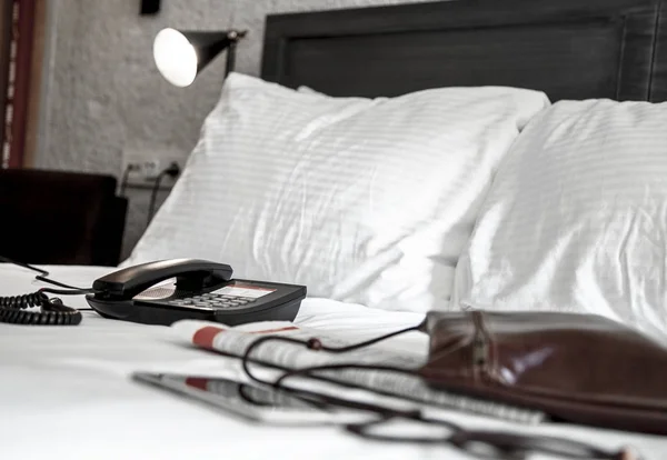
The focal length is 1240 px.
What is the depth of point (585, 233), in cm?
146.2
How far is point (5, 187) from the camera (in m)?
2.42
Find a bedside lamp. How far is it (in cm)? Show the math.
Pixel: (191, 52)
Opposite edges: (155, 60), (245, 35)
Span in pixels = √((245 - 155)² + (60 - 35)²) = 93 px
Real span ≈ 17.0 cm
Distance from the camera = focal length × real span / span in pixels = 1240 × 17.0 / 93 = 226.7 cm
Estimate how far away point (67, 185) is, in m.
2.41
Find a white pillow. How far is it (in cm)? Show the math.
Pixel: (340, 187)
Opposite edges: (157, 213), (544, 103)
Span in pixels = √((544 - 157)² + (213 - 103)²) = 402 px
Real span ≈ 55.9 cm
Distance from the camera = focal length × real span / span in pixels = 1240 × 55.9 / 402 = 172.4 cm
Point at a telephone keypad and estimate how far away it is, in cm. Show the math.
Pixel: (213, 301)
Opposite edges: (169, 301), (252, 301)
Span in pixels = 252 - 169 = 83 px
Real span ≈ 9.2 cm
Distance from the camera = focal length × real span / span in pixels = 1240 × 9.2 / 83 = 137.4 cm
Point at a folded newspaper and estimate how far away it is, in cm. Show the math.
Pixel: (338, 380)
Opposite edges: (171, 327), (541, 417)
Span in pixels = √((541 - 171)² + (417 - 327)²) = 381 px
Real span ≈ 33.2 cm
Distance from the camera = focal length × real span / span in pixels = 1240 × 33.2 / 381 = 108.1 cm
